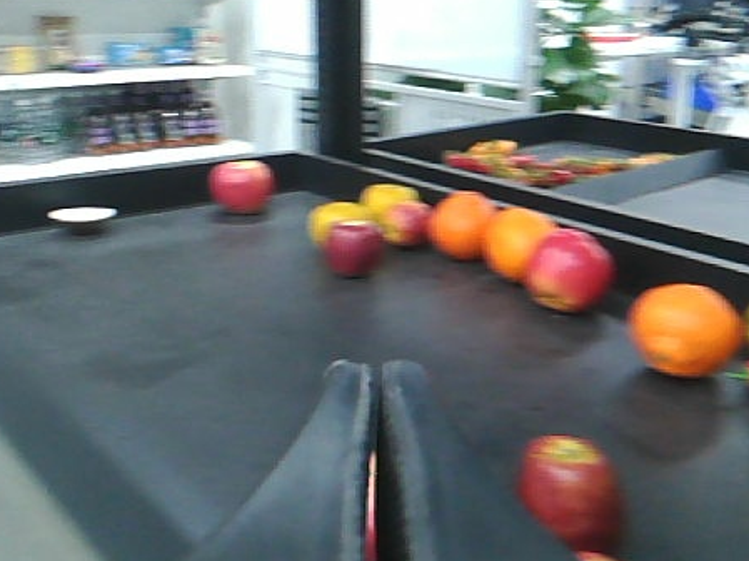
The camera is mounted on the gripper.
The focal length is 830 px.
**Question:** If this photo were rotated 180 degrees, would the bright pink-red apple at <569, 276> end up right of centre?
**Answer:** No.

**Question:** Is `depth(the pinker apple at <569, 490>) - depth(the orange at <684, 328>)` negative or positive?
**Answer:** Negative.

**Question:** With +z pointing forward from the camera, does the orange at <684, 328> have the greater z coordinate compared with the pinker apple at <569, 490>?
**Answer:** Yes.

**Question:** Would shifting the pinker apple at <569, 490> to the left, in the camera's view, reduce its clearance from the orange at <684, 328>?
**Answer:** No.

**Question:** When swapping the orange at <684, 328> and the bright pink-red apple at <569, 276>, which object travels toward the left of the frame: the bright pink-red apple at <569, 276> or the orange at <684, 328>?
**Answer:** The orange.

